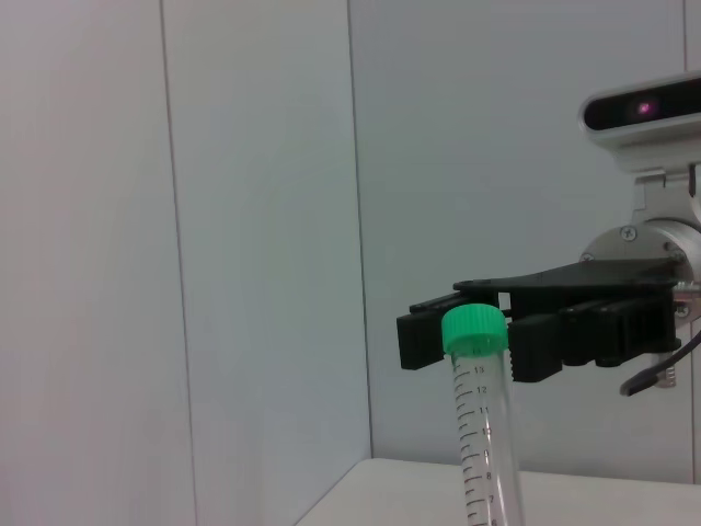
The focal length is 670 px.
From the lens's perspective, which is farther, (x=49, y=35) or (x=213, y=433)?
(x=213, y=433)

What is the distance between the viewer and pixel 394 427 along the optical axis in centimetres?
87.1

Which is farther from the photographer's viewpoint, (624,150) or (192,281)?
(192,281)

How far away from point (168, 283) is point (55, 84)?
16.0cm

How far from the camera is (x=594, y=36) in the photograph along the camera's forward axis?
0.74m

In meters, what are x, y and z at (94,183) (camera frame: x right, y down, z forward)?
(-0.160, -0.053, 0.434)

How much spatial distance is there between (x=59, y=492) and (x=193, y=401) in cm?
13.7

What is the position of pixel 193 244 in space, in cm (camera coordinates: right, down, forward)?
(-11.9, -1.7, 53.0)

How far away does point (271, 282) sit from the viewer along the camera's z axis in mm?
643

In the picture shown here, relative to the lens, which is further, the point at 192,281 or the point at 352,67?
the point at 352,67

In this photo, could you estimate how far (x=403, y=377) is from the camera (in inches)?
33.84

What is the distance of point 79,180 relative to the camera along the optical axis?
42.2 centimetres

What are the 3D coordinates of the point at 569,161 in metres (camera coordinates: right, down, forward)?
(0.256, -0.119, 0.761)

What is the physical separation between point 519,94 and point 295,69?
0.26 meters

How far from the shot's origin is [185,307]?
520mm

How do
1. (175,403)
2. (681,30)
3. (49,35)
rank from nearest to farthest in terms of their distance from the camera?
(49,35), (175,403), (681,30)

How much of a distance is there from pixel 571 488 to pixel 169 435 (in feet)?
1.57

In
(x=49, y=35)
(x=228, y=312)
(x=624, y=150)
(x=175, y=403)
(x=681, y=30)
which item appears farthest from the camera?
(x=681, y=30)

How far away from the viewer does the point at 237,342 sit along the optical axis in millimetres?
588

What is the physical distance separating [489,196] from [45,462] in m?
0.57

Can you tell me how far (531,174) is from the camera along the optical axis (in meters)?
0.78

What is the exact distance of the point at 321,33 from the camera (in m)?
0.76

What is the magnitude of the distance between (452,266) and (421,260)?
0.04 meters
